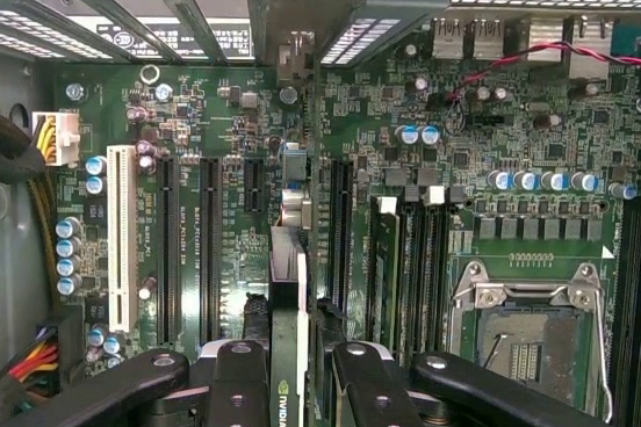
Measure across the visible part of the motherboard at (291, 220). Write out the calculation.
Actual size ≈ 27.4 cm
Edge pixels: (58, 206), (621, 241)
Apparent size = sqrt((621 - 58)^2 + (241 - 206)^2) = 564 px
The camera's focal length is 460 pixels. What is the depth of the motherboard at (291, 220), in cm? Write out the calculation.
Depth = focal length * actual size / apparent size = 460 * 27.4 / 564 = 22.3 cm
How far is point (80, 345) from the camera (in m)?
0.215
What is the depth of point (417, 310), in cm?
22.2
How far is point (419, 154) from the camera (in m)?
0.217
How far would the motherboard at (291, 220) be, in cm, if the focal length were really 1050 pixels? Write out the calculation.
Depth = focal length * actual size / apparent size = 1050 * 27.4 / 564 = 51.0 cm
